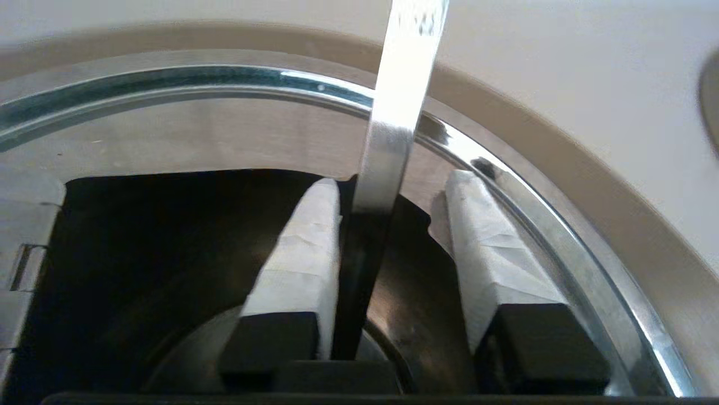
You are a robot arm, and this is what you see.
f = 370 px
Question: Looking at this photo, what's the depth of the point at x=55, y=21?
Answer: The z-distance from the camera to the point at x=55, y=21 is 17.1 cm.

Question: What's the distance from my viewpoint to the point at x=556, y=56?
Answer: The distance from the camera to the point at x=556, y=56 is 20.7 cm.

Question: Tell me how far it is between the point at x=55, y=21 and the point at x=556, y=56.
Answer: Measured point to point, the point at x=55, y=21 and the point at x=556, y=56 are 26.0 cm apart.

